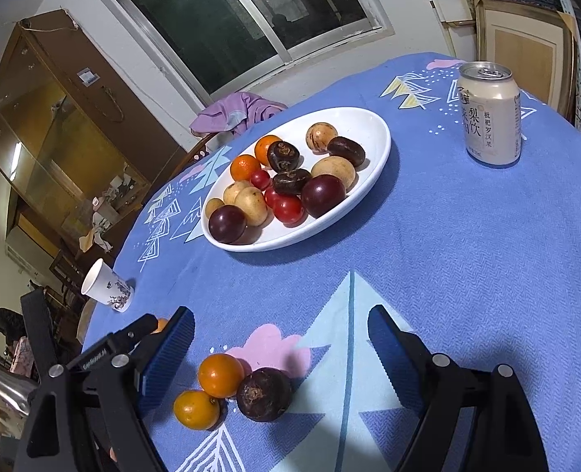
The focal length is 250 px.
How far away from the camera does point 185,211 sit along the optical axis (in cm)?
46.1

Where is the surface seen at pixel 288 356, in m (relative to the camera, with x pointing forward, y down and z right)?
(0.181, 0.093, -0.001)

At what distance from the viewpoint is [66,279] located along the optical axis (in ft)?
4.585

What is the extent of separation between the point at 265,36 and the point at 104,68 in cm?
92.9

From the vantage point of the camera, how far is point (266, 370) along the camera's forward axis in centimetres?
16.1

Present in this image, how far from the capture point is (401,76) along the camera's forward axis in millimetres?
366

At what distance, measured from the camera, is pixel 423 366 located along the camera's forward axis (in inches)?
2.72

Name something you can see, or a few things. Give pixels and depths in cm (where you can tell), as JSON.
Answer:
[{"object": "drink can", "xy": [491, 114]}, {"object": "dark brown water chestnut", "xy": [263, 393]}, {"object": "white oval plate", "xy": [367, 124], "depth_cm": 28.6}]

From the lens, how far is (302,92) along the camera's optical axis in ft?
3.890

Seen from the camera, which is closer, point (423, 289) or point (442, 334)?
point (442, 334)

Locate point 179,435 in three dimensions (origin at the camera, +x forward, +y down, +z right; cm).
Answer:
(16.8, 19.0, -10.4)

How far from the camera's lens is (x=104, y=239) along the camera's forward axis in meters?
1.209

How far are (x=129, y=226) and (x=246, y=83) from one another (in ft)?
3.400

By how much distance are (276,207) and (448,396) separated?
0.729 feet

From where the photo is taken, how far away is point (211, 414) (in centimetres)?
15.5

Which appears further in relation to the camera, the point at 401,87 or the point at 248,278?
the point at 401,87

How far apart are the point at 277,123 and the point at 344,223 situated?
336 mm

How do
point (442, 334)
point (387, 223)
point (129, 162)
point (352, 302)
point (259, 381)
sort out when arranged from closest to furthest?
point (442, 334) < point (259, 381) < point (352, 302) < point (387, 223) < point (129, 162)
